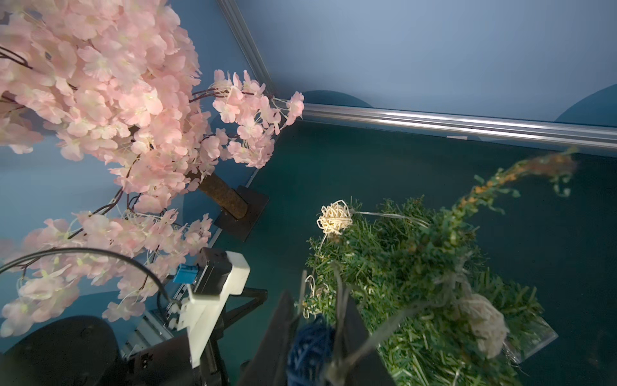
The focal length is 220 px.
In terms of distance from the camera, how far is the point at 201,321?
208 mm

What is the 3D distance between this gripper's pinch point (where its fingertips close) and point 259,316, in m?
0.496

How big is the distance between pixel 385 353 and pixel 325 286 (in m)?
0.073

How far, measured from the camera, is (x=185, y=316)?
209 millimetres

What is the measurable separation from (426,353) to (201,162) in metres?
0.459

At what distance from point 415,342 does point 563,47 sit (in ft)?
1.742

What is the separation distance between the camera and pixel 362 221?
228 millimetres

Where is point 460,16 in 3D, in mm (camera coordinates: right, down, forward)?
(287, -293, 408)

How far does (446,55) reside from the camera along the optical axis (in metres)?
0.468

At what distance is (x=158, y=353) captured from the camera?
19.7cm

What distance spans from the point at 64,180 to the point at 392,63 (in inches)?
28.13

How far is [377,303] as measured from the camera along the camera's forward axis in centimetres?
18.5

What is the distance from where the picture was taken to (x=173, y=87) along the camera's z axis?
31.4 cm

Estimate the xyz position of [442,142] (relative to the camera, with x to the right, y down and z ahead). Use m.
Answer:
(0.380, -0.106, 0.610)

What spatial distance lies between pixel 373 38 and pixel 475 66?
8.79 inches

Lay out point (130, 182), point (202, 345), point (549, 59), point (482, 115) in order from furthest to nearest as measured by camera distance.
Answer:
1. point (482, 115)
2. point (549, 59)
3. point (130, 182)
4. point (202, 345)

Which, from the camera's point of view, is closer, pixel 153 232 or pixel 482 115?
pixel 153 232

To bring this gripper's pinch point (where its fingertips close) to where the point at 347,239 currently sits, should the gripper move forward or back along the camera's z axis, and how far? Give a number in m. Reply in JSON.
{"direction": "forward", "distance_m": 0.125}

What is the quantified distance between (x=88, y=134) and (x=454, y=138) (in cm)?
79.5

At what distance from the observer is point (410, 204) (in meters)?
0.229

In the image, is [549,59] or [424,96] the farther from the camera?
[424,96]

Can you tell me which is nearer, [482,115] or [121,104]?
[121,104]

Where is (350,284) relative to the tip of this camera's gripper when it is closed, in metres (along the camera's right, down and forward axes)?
(0.039, 0.039, 0.109)

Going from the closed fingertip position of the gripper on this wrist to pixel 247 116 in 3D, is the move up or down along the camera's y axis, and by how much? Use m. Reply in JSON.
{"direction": "up", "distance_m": 0.153}

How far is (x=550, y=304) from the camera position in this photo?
376mm

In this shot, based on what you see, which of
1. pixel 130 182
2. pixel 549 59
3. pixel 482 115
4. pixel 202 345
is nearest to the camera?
pixel 202 345

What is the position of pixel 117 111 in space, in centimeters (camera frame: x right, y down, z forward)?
(-28.5, -9.8, 32.2)
